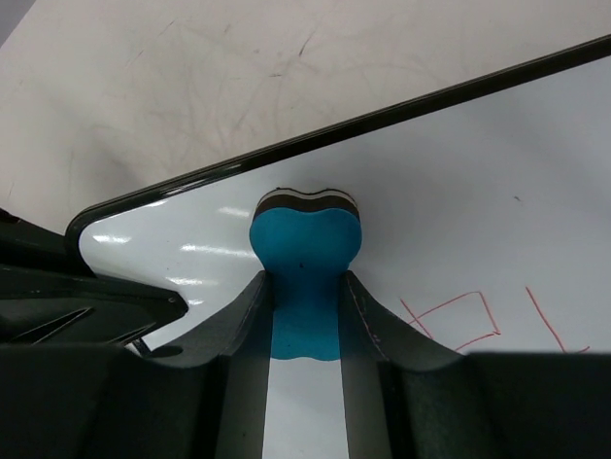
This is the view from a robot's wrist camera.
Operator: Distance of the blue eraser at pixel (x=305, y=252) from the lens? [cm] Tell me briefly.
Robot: About 13.6 centimeters from the camera.
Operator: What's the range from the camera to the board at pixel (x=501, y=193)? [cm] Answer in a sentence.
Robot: I'd estimate 14.4 centimeters.
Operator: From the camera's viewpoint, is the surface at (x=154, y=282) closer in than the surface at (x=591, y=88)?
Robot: No
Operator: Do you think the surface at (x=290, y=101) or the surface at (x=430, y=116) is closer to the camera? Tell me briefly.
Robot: Looks like the surface at (x=430, y=116).
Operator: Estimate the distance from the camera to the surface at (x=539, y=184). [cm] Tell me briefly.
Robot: Depth: 14.2 centimeters.
